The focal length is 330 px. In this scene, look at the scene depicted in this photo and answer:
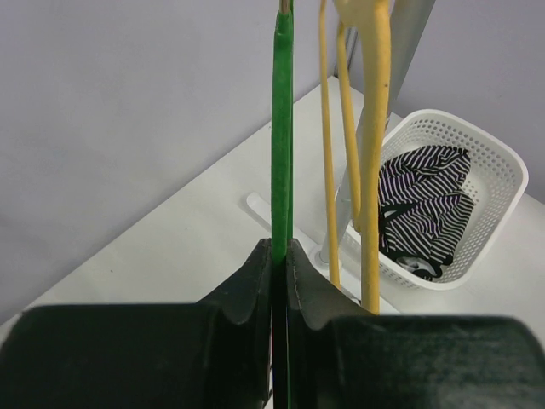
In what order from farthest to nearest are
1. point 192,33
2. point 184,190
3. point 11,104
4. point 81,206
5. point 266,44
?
1. point 184,190
2. point 266,44
3. point 81,206
4. point 192,33
5. point 11,104

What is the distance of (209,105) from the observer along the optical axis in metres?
0.575

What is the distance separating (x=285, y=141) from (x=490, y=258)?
625mm

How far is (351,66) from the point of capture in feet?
2.739

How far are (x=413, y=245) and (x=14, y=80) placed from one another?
583 millimetres

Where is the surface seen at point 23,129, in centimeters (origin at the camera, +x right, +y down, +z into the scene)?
(-28.8, -8.5, 37.3)

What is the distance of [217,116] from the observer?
2.008ft

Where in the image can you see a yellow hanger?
[375,128]

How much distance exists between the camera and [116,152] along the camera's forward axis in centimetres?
48.9

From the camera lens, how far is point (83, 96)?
1.313ft

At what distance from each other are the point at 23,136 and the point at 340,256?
1.568 feet

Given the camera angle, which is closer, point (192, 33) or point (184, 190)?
point (192, 33)

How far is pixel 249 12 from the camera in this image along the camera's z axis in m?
0.519

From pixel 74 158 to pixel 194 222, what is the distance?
8.99 inches

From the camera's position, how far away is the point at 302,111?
0.767 meters

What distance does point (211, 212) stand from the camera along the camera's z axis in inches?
24.52

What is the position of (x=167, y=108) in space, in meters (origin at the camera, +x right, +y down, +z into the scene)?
(-0.169, -0.149, 0.511)

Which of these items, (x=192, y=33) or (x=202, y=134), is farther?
(x=202, y=134)
